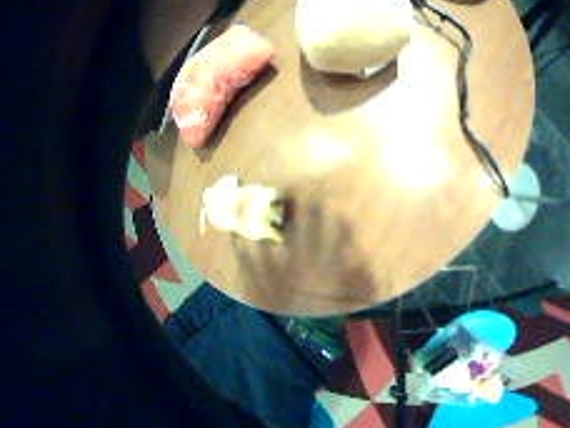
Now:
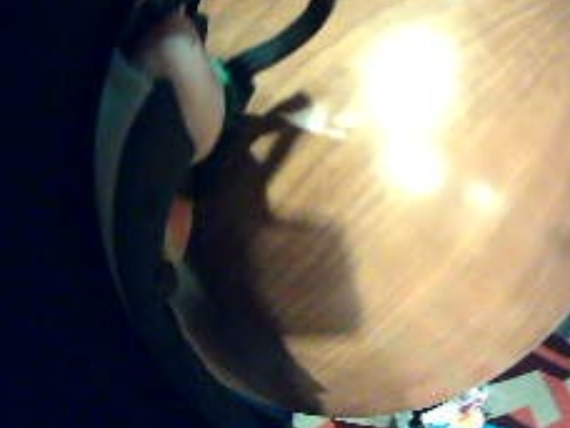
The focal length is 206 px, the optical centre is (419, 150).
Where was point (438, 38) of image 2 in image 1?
[316, 153]
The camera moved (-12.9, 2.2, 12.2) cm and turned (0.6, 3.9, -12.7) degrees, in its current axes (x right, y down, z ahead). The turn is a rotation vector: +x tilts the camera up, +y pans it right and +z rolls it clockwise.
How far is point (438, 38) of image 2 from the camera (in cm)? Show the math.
Same point in image 1: (316, 153)
Lens distortion: too large to triangulate
Depth ~ 7.1 cm
